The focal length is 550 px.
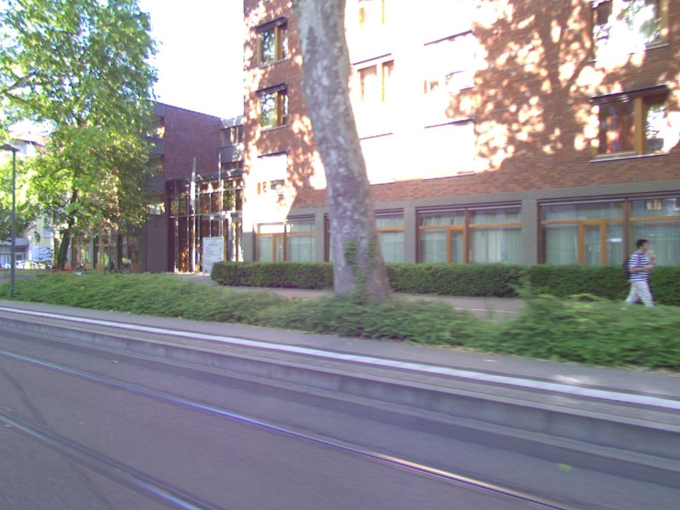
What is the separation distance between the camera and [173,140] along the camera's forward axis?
146 ft

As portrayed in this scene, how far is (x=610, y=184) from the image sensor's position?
56.1 ft

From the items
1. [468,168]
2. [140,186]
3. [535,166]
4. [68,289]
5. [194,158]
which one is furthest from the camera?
[194,158]

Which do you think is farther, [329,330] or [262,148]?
[262,148]

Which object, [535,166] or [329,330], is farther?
[535,166]

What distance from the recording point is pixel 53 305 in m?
14.5

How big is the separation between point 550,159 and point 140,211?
28905 millimetres

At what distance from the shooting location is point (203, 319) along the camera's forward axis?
417 inches

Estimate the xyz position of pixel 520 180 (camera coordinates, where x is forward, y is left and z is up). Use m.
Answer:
(18.67, -5.93, 2.41)

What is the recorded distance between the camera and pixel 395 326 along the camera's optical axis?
8.04 m

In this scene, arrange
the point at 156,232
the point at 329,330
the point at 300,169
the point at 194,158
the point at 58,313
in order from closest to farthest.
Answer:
the point at 329,330 < the point at 58,313 < the point at 300,169 < the point at 156,232 < the point at 194,158

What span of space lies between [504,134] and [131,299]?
1330 centimetres

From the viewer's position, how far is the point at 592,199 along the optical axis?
17.4m

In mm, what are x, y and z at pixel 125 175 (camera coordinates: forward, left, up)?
(37097, 14777, 5292)

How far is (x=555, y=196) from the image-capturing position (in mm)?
18067

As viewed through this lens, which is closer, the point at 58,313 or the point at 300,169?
the point at 58,313

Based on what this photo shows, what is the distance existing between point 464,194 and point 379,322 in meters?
12.8

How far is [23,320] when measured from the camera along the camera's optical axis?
10.5 m

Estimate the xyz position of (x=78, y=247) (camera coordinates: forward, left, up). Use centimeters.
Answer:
(4229, 2057, 58)

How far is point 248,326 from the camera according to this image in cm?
973

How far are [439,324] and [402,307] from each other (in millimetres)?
720

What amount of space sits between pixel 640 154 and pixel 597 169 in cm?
120

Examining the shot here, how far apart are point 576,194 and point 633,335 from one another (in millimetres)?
12287
